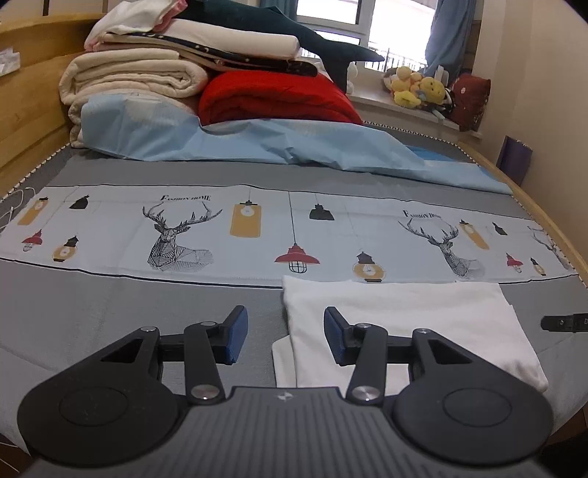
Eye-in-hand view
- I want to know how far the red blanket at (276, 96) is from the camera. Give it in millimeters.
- 770 mm
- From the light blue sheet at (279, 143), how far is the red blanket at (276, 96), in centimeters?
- 16.0 cm
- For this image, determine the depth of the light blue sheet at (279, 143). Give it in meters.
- 0.813 m
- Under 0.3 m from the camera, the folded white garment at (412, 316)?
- No
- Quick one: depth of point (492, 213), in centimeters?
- 78.1 cm
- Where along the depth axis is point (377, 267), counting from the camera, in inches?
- 20.2 in
